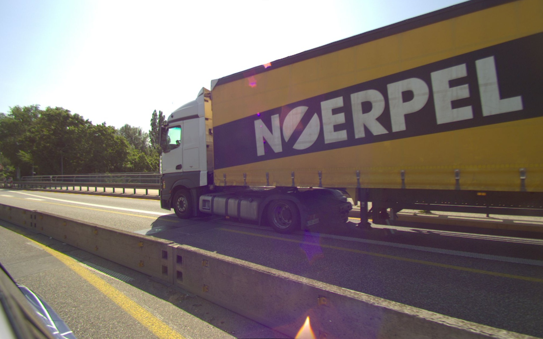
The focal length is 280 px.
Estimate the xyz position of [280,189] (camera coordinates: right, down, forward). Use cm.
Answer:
(38, 62, 848)

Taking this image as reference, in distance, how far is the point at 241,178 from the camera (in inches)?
283

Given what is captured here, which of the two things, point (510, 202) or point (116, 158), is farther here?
point (116, 158)

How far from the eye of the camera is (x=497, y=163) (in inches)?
163

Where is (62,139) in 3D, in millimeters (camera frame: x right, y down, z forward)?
(-26205, -3671, 36126)

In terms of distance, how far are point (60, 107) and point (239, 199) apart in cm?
4159

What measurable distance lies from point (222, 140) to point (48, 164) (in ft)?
145

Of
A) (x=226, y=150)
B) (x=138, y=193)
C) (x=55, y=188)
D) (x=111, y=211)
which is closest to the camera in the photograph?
(x=226, y=150)

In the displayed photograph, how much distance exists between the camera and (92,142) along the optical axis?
34187mm

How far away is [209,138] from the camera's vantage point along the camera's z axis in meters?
7.86

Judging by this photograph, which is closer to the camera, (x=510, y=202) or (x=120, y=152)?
(x=510, y=202)

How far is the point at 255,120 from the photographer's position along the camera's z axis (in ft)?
27.2

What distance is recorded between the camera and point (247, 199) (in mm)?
7075

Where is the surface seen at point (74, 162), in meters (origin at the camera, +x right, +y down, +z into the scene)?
(-24.75, -0.72, 36.27)

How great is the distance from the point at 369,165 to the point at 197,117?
5.09 metres

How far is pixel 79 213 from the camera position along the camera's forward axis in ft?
32.3

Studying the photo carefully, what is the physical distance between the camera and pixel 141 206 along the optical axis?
37.0 ft

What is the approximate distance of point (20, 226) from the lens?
7652 millimetres

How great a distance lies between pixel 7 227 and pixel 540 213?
41.2 ft

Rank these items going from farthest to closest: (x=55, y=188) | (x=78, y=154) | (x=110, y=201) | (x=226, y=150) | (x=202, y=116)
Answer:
(x=78, y=154), (x=55, y=188), (x=110, y=201), (x=202, y=116), (x=226, y=150)

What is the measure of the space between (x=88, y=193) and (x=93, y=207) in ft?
30.2

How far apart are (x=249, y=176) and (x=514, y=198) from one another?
5.69 metres

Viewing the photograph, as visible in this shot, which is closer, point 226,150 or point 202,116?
point 226,150
